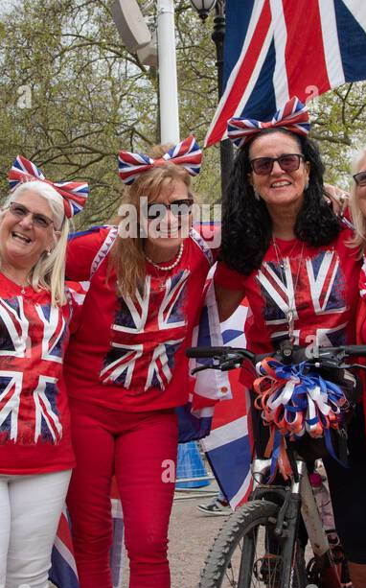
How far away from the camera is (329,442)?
288cm

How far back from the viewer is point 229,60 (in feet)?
18.6

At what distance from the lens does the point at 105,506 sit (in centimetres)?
324

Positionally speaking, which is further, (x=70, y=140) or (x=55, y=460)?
(x=70, y=140)

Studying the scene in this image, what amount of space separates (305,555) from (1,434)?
116 cm

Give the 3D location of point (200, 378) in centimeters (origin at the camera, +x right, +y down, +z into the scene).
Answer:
(7, 34, 344)

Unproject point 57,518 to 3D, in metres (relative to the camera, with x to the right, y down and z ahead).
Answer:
(-0.44, 0.78, 3.02)

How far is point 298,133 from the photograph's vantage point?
10.7ft

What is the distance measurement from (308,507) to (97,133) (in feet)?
55.7

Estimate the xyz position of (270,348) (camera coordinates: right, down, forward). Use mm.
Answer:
(329, 204, 3240)

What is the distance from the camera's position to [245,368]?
311 centimetres

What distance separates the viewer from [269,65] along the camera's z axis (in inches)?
217

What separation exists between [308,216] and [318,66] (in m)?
2.47

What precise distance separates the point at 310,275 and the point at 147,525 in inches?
42.3

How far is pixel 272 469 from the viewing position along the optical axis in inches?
116

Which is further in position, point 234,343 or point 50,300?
point 234,343

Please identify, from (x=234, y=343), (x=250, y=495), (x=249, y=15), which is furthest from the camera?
(x=249, y=15)

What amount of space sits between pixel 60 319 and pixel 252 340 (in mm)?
745

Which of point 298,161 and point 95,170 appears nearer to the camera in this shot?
point 298,161

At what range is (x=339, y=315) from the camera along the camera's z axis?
3140mm

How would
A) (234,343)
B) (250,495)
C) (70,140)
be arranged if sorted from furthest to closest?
(70,140)
(234,343)
(250,495)

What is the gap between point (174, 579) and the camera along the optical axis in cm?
544

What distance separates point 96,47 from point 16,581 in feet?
57.3
